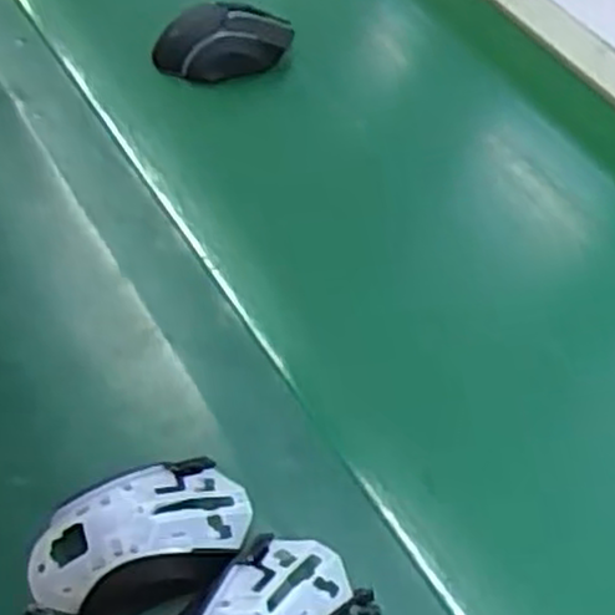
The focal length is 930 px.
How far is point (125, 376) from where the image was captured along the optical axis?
0.578 meters

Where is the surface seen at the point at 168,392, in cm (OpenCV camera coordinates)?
(-8.5, 5.2, 57.0)

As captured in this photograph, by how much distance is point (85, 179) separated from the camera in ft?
2.259

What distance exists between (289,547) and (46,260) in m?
0.274

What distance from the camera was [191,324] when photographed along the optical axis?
0.628m

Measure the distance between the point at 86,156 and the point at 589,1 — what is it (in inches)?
22.76

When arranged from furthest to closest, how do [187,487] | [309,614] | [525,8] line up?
1. [525,8]
2. [187,487]
3. [309,614]

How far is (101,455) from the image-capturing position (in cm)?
53.4

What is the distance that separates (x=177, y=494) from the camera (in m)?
0.492

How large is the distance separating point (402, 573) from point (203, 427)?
0.146 m

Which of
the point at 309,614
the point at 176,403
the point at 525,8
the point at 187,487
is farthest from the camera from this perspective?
the point at 525,8

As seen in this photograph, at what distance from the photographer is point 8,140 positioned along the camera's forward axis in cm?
70.7

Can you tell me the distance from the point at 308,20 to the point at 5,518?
2.084 feet

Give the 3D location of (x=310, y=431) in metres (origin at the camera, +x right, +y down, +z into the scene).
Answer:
(0.002, 0.075, 0.557)

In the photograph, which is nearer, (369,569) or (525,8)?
(369,569)

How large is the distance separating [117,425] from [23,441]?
0.177ft

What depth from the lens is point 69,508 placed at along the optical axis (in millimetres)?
487

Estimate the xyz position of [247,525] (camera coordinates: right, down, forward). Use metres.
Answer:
(-0.033, 0.118, 0.496)

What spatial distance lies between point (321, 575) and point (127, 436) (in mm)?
148

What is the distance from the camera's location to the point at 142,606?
47.0 centimetres

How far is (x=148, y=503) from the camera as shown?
1.584ft

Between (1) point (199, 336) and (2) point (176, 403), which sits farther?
(1) point (199, 336)

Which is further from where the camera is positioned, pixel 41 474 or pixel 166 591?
pixel 41 474
